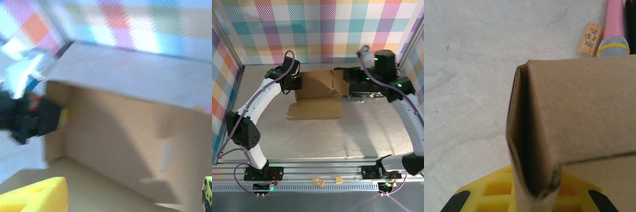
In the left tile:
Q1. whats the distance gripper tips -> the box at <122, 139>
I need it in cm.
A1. 22.6 cm

